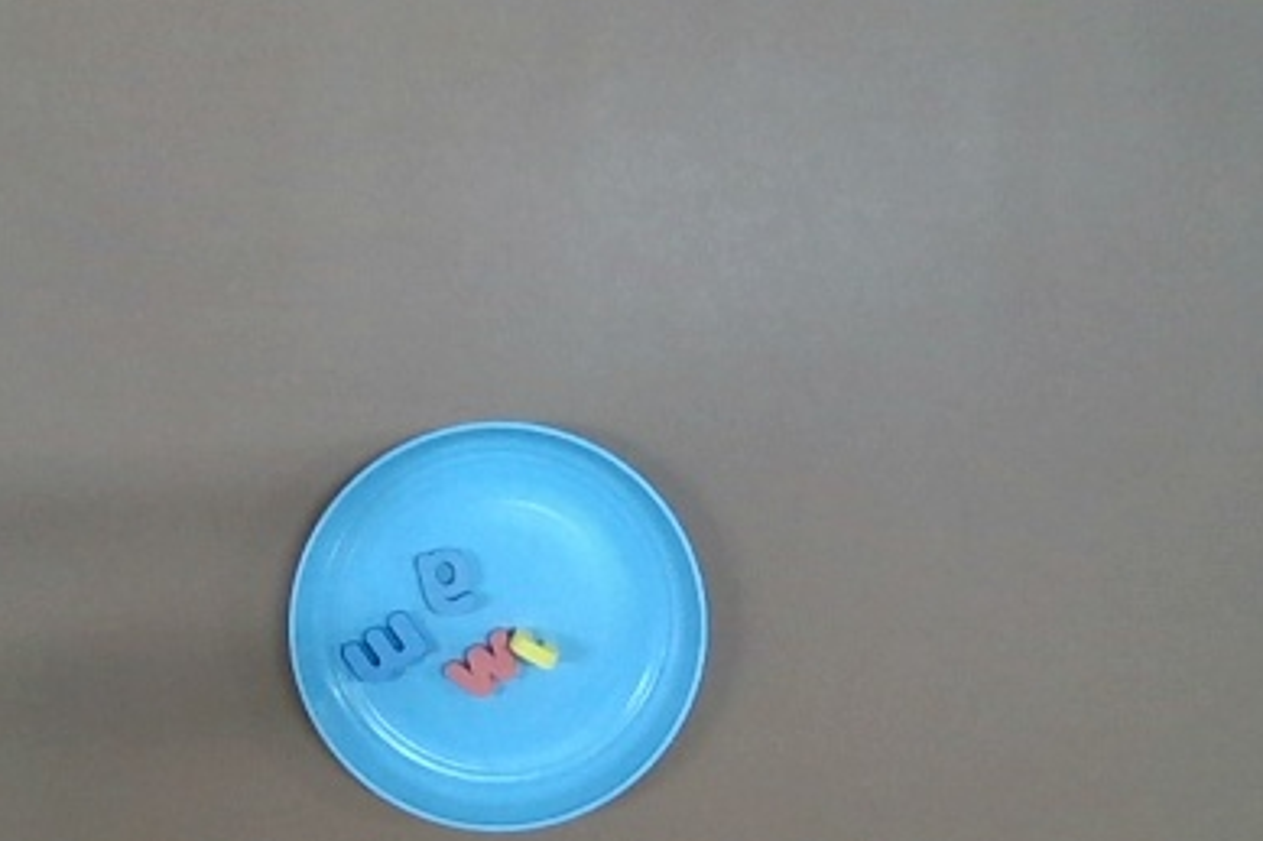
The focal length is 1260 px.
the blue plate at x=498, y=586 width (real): 19.8 cm
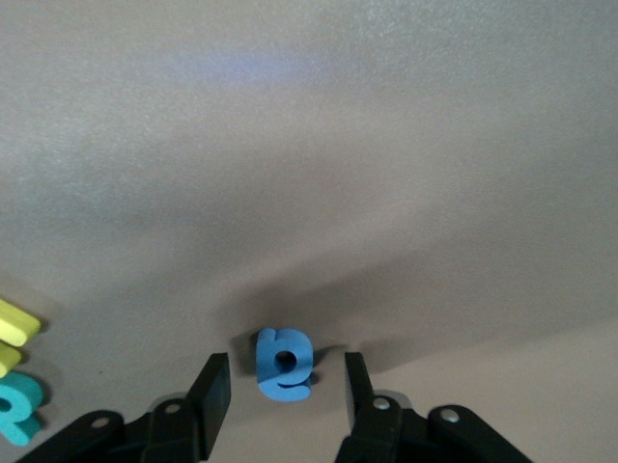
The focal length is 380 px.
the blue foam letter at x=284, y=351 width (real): 2.3 cm
